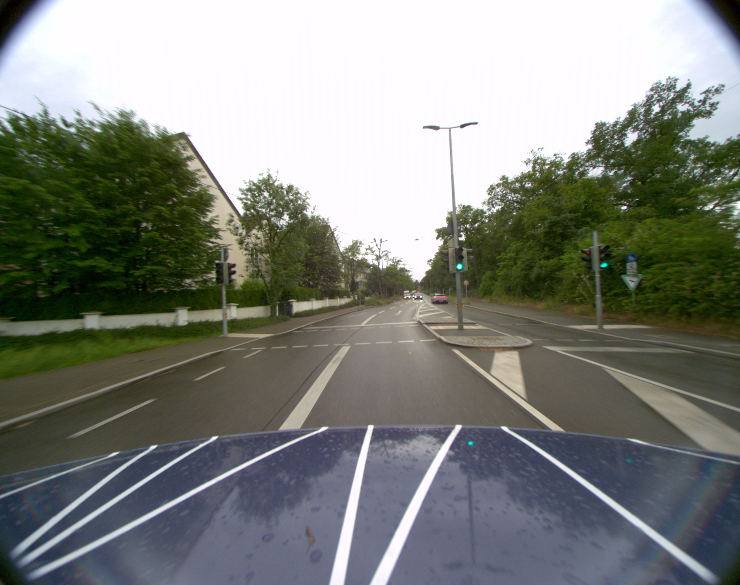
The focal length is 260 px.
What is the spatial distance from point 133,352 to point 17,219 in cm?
723

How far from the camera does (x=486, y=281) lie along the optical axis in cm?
4169

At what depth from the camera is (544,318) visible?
1444 cm

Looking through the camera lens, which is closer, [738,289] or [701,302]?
[738,289]

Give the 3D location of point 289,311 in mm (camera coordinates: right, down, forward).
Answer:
(-6313, 1204, 19953)

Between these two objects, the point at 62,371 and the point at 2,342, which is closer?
the point at 62,371

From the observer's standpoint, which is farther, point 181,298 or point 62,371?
point 181,298

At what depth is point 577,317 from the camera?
14578 mm

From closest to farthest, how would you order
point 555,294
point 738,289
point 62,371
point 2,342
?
1. point 62,371
2. point 738,289
3. point 2,342
4. point 555,294

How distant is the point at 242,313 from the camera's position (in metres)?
14.8

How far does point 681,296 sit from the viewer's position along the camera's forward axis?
30.8 ft

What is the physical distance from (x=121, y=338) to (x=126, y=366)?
3.86 metres

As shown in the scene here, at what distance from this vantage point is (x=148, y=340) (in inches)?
401

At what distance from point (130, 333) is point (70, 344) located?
1550 mm

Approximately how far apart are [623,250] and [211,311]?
20325mm

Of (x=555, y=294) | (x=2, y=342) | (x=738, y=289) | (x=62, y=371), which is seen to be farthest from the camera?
(x=555, y=294)

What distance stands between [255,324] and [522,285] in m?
26.1

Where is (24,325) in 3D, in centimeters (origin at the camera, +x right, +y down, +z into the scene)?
(-1232, 106, 924)

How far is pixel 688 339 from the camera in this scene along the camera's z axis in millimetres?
8253

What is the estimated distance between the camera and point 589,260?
10121 mm

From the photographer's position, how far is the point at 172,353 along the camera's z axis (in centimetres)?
859

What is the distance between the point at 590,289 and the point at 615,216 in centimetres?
1191

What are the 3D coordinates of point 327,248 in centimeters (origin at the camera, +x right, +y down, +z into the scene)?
(-470, -508, 2812)
